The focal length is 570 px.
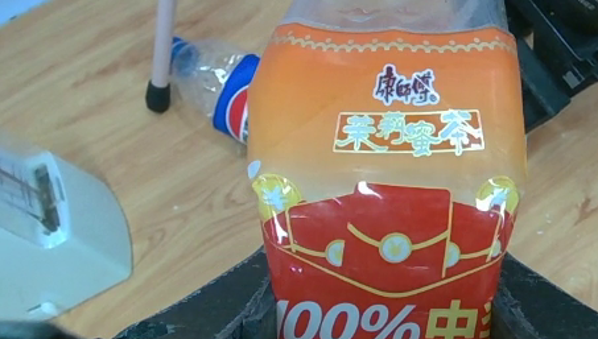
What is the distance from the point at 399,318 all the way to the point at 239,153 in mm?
385

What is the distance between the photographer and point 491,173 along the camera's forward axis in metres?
0.085

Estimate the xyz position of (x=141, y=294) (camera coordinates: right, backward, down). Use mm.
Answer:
(-108, -427, 88)

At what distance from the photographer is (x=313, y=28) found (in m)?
0.099

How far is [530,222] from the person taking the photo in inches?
14.81

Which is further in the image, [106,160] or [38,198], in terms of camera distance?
[106,160]

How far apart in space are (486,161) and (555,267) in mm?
312

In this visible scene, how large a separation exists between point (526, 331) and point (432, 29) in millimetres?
51

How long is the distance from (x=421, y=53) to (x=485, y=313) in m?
0.043

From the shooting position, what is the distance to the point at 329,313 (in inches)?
3.53

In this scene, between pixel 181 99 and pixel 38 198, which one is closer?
pixel 38 198

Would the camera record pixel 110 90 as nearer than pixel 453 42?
No

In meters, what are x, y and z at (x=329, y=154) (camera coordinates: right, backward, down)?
(0.005, -0.089, -0.002)

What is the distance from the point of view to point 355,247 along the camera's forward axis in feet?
0.289

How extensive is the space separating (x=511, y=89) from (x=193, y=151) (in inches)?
16.01

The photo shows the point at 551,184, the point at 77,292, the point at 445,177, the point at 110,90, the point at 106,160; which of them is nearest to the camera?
the point at 445,177

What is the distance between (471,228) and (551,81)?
266 millimetres

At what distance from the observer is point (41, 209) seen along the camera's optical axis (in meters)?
0.400

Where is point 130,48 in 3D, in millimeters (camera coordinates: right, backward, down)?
(-154, -560, -114)

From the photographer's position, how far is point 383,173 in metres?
0.087

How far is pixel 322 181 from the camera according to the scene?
8.9 centimetres

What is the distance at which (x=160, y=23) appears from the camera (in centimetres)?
45.3

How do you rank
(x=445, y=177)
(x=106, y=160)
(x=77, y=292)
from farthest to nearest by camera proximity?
(x=106, y=160)
(x=77, y=292)
(x=445, y=177)
